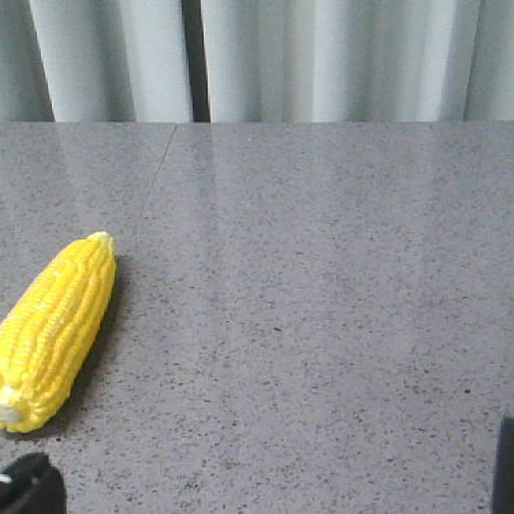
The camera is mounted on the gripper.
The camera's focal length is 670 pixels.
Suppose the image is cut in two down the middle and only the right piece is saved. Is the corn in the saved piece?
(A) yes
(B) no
(B)
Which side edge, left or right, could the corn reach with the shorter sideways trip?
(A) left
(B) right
(A)
